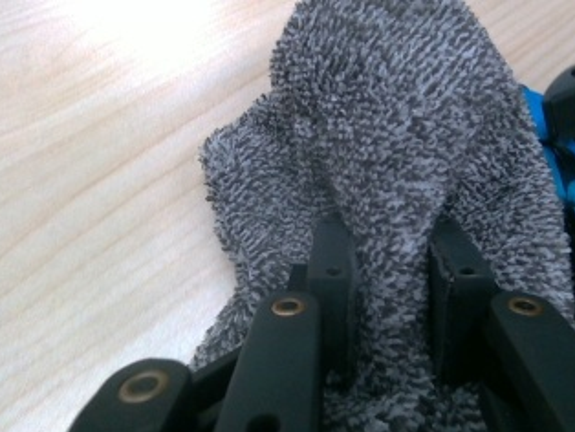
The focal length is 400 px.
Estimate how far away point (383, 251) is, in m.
0.076
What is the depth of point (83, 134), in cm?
12.9
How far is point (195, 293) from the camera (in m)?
0.116
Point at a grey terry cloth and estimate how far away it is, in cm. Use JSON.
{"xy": [385, 138], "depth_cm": 7.7}
